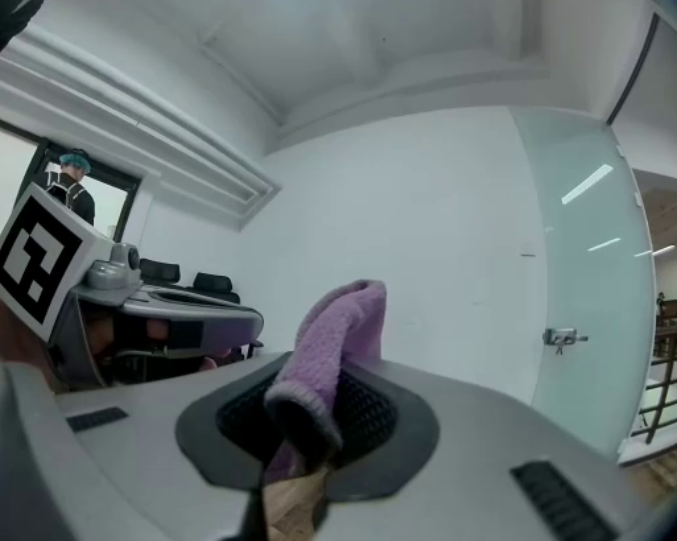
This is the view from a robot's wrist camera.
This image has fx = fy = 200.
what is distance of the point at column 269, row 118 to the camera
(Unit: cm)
194.7 cm
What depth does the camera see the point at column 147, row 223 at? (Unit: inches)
42.4 in
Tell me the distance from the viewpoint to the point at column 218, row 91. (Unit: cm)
133.1 cm
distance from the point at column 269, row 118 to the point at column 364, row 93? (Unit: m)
1.171 m
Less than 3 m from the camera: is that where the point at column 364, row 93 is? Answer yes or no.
Yes
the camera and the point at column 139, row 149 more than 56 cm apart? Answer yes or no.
Yes
